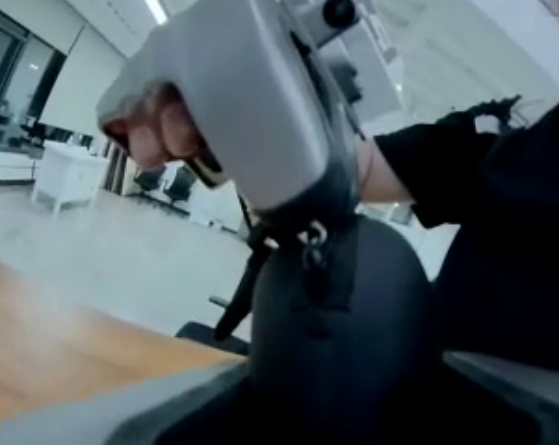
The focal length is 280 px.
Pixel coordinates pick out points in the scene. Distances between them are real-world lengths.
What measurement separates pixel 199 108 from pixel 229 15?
3.7 cm

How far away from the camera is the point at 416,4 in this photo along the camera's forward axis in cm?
125.6

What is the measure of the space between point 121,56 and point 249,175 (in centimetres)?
582.8

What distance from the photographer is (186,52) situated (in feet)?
0.308

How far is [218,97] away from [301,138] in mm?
32

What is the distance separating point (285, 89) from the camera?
0.084 meters

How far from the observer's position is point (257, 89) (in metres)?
0.086

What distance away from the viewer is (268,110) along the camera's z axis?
8.6cm

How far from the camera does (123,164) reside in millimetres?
5172

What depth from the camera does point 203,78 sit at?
0.091 meters

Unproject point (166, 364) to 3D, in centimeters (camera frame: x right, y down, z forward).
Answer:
(-21.1, 25.2, 47.4)

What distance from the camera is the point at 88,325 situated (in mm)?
479

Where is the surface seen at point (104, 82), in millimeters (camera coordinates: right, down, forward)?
(-3061, -2330, 4303)

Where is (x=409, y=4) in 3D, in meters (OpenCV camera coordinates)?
(0.716, -1.334, 1.300)

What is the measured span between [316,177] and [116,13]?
4.760m

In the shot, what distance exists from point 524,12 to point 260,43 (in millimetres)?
1892

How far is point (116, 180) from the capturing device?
16.883 ft

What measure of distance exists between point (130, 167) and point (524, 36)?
6.028 m
